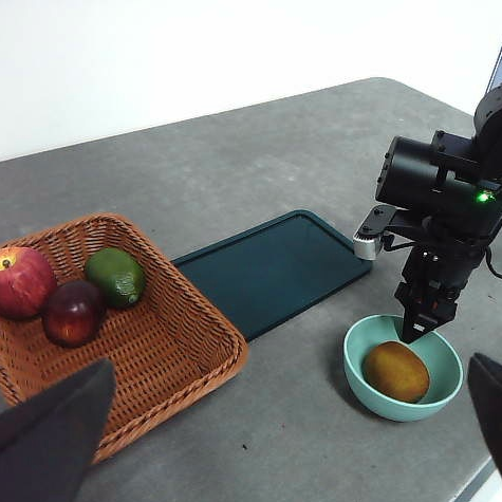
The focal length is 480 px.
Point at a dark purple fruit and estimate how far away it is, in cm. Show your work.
Pixel: (72, 313)
Edge pixels: (58, 345), (89, 283)
Apparent size = sqrt((89 - 58)^2 + (345 - 283)^2) = 69 px
Real size ≈ 6.9 cm
Distance from the camera = focal length * real size / apparent size = 480 * 6.9 / 69 = 48.0 cm
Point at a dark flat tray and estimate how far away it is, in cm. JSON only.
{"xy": [270, 270], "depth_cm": 64.2}
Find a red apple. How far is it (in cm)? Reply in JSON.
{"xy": [16, 279], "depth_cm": 48.6}
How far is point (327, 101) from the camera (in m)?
1.11
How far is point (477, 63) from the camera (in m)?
1.59
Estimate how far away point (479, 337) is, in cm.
59.4
